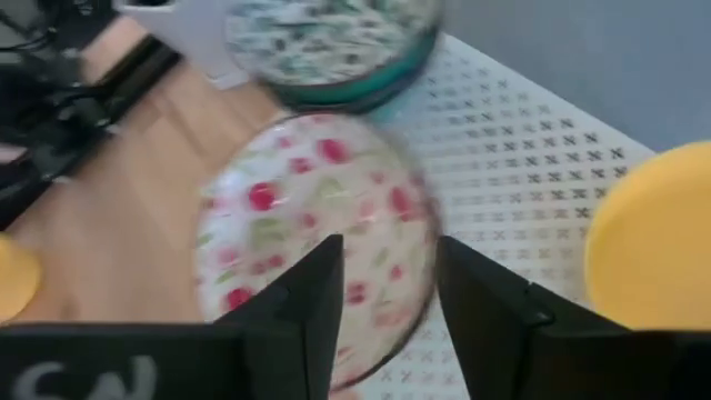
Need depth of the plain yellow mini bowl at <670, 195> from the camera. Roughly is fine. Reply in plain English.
About 20 centimetres.
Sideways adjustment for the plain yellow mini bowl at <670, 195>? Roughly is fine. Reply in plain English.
Close to 17 centimetres right.
